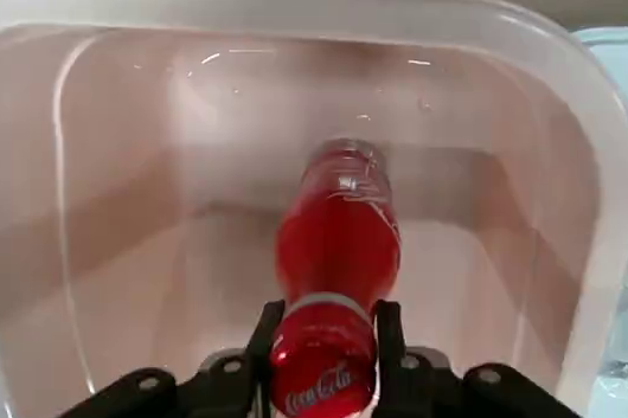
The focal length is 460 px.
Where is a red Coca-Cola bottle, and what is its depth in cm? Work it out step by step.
Position in the image: (339, 230)
Endpoints: (279, 279), (391, 286)
Size in pixels = sqrt((391 - 279)^2 + (286 - 279)^2) = 112 px
Physical size: about 4.0 cm
Depth = focal length * physical size / size in pixels = 460 * 4.0 / 112 = 16.4 cm
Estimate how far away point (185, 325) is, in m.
0.328
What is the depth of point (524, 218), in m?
0.208
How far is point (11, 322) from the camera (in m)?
0.188
